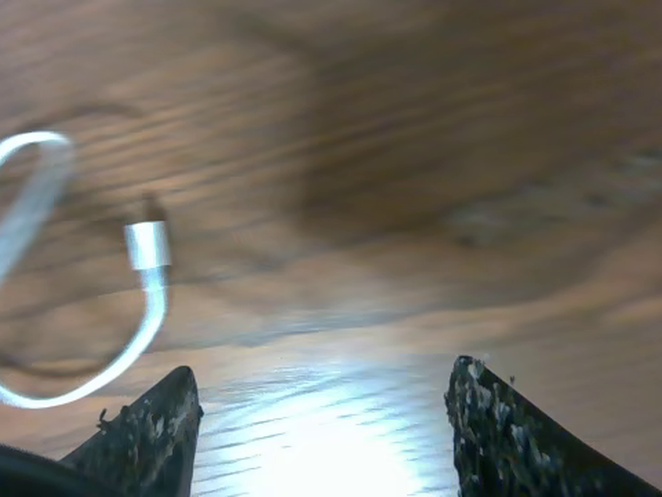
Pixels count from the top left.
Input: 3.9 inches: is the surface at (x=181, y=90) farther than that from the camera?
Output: yes
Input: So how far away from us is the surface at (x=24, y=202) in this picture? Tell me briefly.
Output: 6.7 inches or so.
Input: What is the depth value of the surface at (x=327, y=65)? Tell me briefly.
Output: Its depth is about 6.3 inches.
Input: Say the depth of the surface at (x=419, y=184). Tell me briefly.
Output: I'd say 6.3 inches.
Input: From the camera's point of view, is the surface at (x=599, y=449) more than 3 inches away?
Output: yes
